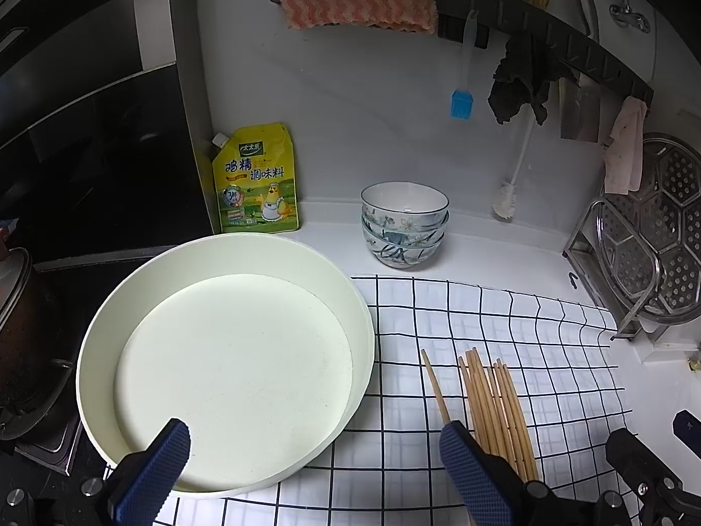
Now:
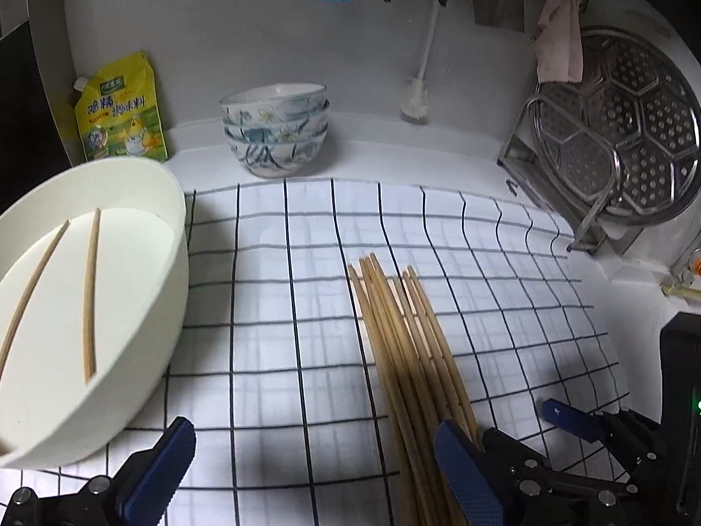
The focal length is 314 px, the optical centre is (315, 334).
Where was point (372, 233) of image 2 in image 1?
[473, 329]
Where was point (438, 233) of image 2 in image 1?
[518, 330]
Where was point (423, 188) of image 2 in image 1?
[511, 293]
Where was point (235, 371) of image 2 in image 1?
[384, 430]
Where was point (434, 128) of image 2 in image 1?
[517, 225]
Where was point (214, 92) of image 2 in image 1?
[345, 175]
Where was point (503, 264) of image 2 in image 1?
[561, 356]
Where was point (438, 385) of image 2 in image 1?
[511, 447]
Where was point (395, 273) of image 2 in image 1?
[488, 363]
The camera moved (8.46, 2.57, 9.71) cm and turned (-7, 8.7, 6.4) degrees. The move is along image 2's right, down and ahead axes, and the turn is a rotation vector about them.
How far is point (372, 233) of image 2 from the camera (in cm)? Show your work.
Same point in image 1: (473, 329)
Lens distortion: too large to triangulate
Depth by eye: about 28.5 cm
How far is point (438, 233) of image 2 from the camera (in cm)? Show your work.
Same point in image 1: (518, 330)
Lens distortion: too large to triangulate
Depth by eye: about 29.4 cm
